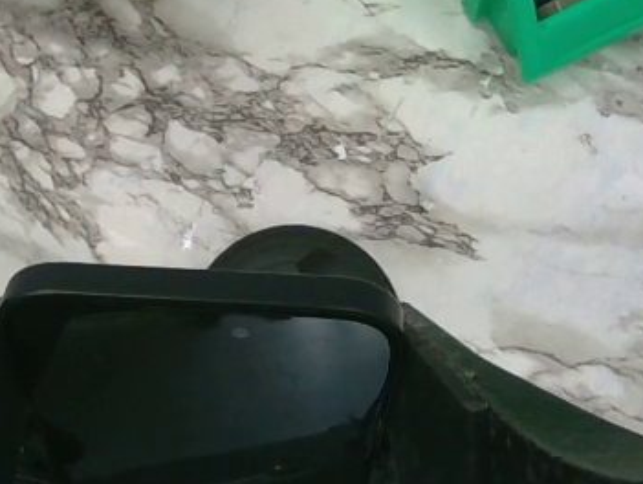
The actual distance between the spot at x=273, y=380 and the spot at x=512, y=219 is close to 0.279 metres.
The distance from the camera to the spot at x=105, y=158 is 0.404 metres.
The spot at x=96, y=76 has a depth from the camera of 0.413 metres.
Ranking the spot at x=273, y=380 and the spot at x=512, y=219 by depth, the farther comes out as the spot at x=512, y=219.
